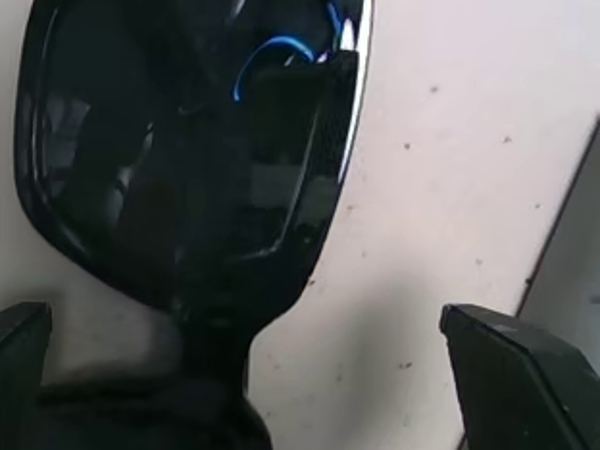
* **sensor-to-sunglasses located at <191, 172> distance:** 4.8 inches
* **sensor-to-spot at <49, 200> distance:** 4.8 inches
* **sensor-to-spot at <393, 275> distance:** 6.3 inches
* **sensor-to-spot at <254, 437> distance:** 5.6 inches
* **sensor-to-spot at <139, 0> distance:** 4.5 inches
* **sensor-to-spot at <272, 41> distance:** 4.6 inches
* **depth to the spot at <360, 185>:** 6.0 inches
* **the spot at <531, 429> z distance from camera:** 4.0 inches
